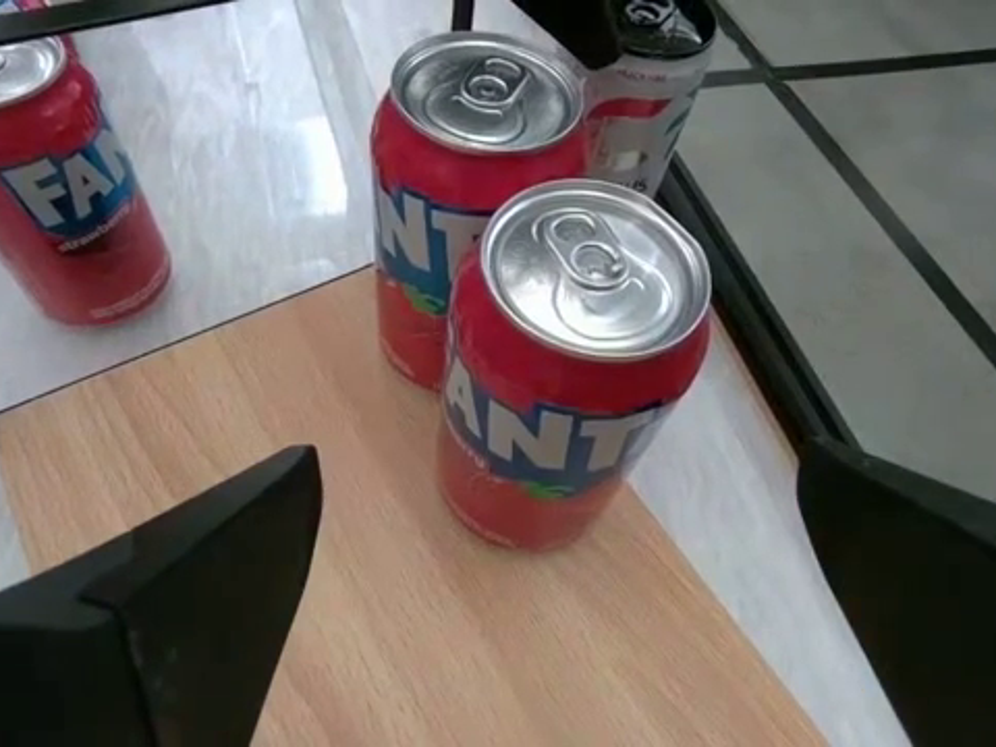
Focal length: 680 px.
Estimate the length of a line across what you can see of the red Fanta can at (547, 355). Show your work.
Real span ≈ 6.0 cm
Endpoints: (455, 292), (657, 430)
Span in the image = √((657 - 455)² + (430 - 292)²) = 245 px
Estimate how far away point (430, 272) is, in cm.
21.0
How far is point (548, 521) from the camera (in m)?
0.216
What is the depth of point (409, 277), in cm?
21.8
